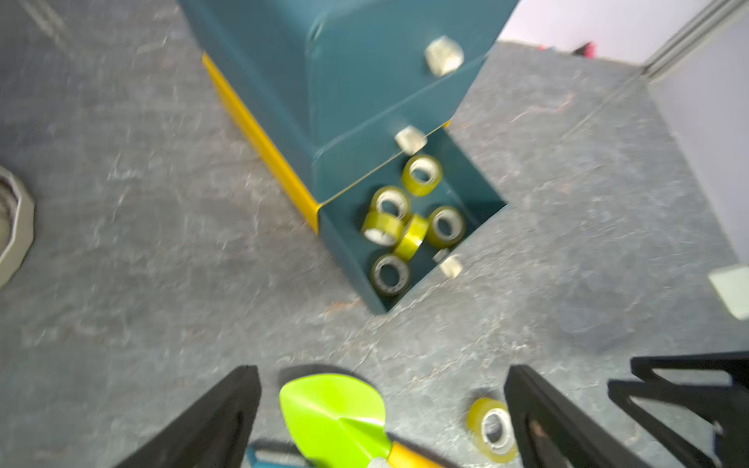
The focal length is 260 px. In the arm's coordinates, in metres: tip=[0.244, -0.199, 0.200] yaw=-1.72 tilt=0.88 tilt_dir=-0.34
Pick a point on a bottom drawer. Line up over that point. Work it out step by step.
Bottom drawer: pixel (464, 190)
Where the gripper would land: (336, 358)
Gap right in the image ≈ 0.151 m
Gap up in the image ≈ 0.185 m
Image right, in the arm's axes = (cos(yaw), sin(yaw)) = (cos(-1.72), sin(-1.72)) = (-0.149, -0.989)
Image up, in the arm's axes = (-sin(yaw), cos(yaw)) = (0.989, -0.149)
Move = gap right × image right + gap up × image up = 0.151 × (-0.149, -0.989) + 0.185 × (0.989, -0.149) = (0.160, -0.177) m
Goal = tip + move = (0.244, -0.199) + (0.160, -0.177) = (0.404, -0.376) m
Distance to move = √(0.160² + (-0.177)²) = 0.239 m
Already lined up (within 0.02 m)? 0.239 ≥ 0.02, so no
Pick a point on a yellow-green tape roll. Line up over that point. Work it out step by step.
Yellow-green tape roll: pixel (422, 163)
Where the gripper would land: (336, 358)
Gap right in the image ≈ 0.098 m
Gap up in the image ≈ 0.218 m
Image right, in the arm's axes = (cos(yaw), sin(yaw)) = (cos(-1.72), sin(-1.72)) = (-0.149, -0.989)
Image up, in the arm's axes = (-sin(yaw), cos(yaw)) = (0.989, -0.149)
Move = gap right × image right + gap up × image up = 0.098 × (-0.149, -0.989) + 0.218 × (0.989, -0.149) = (0.201, -0.129) m
Goal = tip + move = (0.244, -0.199) + (0.201, -0.129) = (0.445, -0.328) m
Distance to move = √(0.201² + (-0.129)²) = 0.239 m
Already lined up (within 0.02 m)? 0.239 ≥ 0.02, so no
